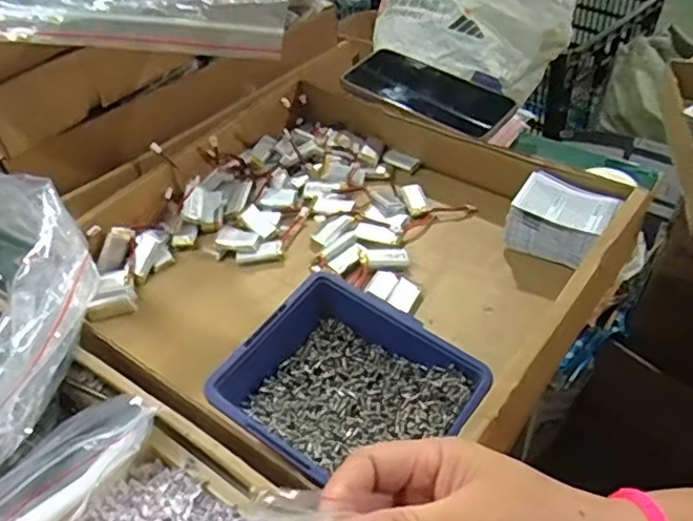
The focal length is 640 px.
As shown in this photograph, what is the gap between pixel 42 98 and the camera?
51.2 centimetres

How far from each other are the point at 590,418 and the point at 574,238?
644 mm

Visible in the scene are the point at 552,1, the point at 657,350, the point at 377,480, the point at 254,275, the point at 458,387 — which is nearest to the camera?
the point at 377,480

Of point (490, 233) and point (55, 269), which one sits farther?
point (490, 233)

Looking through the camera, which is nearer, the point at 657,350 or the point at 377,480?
the point at 377,480

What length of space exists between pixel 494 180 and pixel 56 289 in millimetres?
377

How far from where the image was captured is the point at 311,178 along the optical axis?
0.609 meters

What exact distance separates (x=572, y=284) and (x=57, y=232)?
34.6cm

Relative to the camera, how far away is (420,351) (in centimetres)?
41.8

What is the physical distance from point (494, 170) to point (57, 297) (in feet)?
1.229

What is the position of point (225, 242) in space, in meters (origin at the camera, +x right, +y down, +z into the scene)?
(-0.104, -0.016, 0.547)

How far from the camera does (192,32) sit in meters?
0.463

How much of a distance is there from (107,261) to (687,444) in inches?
34.05

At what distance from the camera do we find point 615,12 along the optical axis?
1.788m

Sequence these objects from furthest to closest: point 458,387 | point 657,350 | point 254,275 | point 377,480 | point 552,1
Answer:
point 552,1, point 657,350, point 254,275, point 458,387, point 377,480

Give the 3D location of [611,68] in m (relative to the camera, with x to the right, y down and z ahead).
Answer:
(0.653, -0.472, 1.565)

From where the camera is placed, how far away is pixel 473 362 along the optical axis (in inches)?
15.78

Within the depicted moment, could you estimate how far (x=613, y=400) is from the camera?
99.0 centimetres

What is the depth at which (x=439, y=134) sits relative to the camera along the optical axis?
58.8cm

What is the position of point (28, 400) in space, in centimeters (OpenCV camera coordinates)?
(-19.2, 8.5, 38.3)

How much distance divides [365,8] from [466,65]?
2.278 feet

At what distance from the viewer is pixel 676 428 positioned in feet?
3.095
